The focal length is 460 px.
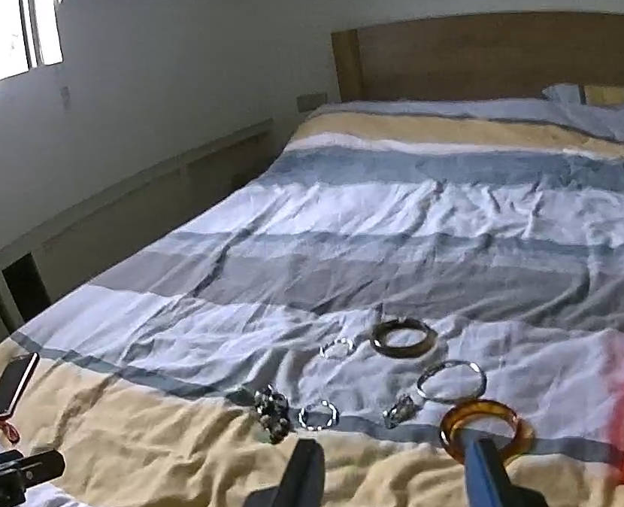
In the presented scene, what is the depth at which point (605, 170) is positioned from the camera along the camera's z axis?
1.032 m

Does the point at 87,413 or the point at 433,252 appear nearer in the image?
the point at 87,413

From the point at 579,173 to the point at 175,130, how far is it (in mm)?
1529

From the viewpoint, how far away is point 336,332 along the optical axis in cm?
57.9

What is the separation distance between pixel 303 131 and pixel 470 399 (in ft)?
4.869

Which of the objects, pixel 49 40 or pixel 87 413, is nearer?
pixel 87 413

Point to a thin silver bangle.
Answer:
(452, 381)

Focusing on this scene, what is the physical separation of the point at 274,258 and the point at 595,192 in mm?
707

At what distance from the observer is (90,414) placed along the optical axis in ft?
1.725

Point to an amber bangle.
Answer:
[486,424]

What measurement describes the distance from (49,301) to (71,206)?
0.327 meters

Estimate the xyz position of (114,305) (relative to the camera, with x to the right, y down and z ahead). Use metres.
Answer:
(-0.368, 0.083, 0.797)

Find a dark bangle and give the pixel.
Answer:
[404,338]

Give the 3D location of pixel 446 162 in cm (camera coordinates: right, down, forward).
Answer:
(36.9, -26.3, 124.7)

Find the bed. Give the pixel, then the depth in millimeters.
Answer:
(222, 478), 385 millimeters

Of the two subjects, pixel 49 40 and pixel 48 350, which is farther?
pixel 49 40

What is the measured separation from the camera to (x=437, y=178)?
1140mm

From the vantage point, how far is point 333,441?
0.406m

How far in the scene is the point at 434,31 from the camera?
177.6 centimetres

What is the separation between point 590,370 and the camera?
1.329 ft

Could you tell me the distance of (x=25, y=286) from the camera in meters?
1.315
